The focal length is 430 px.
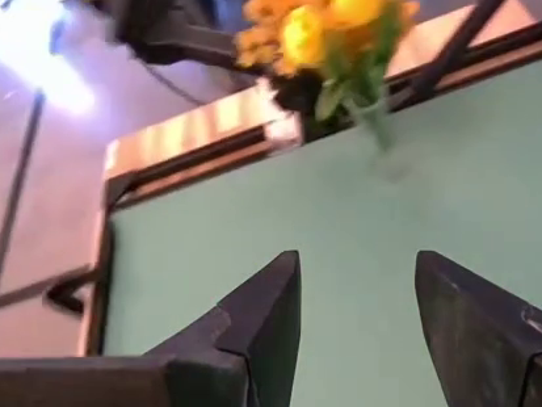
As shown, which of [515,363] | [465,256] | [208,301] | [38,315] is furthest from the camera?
[38,315]

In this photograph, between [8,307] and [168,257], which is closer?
[168,257]

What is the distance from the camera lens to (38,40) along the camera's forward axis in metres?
3.138

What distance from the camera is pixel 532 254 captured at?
1.426 feet

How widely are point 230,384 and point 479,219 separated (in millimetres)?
491

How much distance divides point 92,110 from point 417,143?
7.331 feet

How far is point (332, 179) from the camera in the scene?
1.916 feet

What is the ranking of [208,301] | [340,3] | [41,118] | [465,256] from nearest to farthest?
[340,3] → [465,256] → [208,301] → [41,118]

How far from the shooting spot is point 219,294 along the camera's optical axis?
0.566 metres

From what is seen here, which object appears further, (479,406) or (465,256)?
(465,256)

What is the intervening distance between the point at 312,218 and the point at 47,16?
3498 millimetres

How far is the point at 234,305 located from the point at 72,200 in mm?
2193

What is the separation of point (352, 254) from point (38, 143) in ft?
7.826

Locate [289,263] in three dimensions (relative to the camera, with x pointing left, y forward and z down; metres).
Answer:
(-0.005, 0.098, 0.014)

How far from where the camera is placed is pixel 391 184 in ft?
1.787

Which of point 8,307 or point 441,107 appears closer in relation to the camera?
point 441,107

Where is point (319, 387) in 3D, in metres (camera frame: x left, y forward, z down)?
(-0.054, 0.460, 0.201)

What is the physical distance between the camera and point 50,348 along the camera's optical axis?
165.9 centimetres

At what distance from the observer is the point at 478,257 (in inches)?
17.95

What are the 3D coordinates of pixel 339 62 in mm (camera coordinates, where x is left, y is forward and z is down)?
(-59, 356, -120)

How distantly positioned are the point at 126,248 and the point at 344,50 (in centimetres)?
46.4

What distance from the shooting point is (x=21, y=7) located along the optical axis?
352.2 centimetres

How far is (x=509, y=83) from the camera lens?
54.5cm
